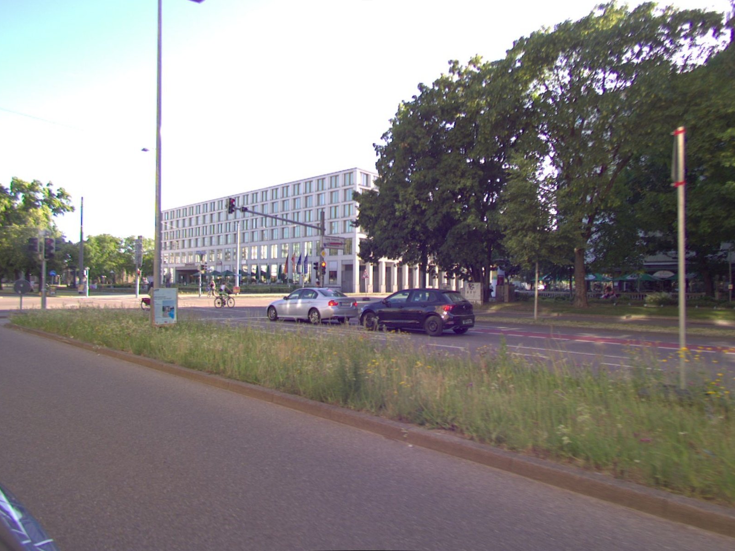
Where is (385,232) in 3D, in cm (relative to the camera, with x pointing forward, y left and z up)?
(2968, -118, 274)

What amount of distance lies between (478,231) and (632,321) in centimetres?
889

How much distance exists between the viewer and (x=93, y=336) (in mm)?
10500

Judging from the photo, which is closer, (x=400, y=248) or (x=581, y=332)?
(x=581, y=332)

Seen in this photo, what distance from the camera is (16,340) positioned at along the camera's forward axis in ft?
38.1

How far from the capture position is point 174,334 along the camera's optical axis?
943cm

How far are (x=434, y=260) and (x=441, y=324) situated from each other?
63.6ft

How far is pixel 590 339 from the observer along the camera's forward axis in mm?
13145

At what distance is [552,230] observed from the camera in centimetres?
1963

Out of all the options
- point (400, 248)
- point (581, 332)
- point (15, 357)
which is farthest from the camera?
point (400, 248)

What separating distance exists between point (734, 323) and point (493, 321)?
9.69m

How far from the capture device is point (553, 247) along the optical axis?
20262 millimetres

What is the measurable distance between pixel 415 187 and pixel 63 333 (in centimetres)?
1851

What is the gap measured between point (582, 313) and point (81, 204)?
6019 centimetres

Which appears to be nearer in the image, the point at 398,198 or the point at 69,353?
the point at 69,353

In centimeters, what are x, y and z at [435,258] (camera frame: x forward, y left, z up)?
(3344, -504, 119)

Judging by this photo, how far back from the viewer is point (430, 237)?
115 ft

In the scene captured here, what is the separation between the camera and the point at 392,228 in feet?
93.6

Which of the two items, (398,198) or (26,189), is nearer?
(398,198)

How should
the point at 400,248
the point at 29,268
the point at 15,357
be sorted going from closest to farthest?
1. the point at 15,357
2. the point at 400,248
3. the point at 29,268

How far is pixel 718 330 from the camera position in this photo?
646 inches

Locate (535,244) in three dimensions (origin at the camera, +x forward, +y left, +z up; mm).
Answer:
(19585, -7213, 1297)

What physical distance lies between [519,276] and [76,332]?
59.1 m
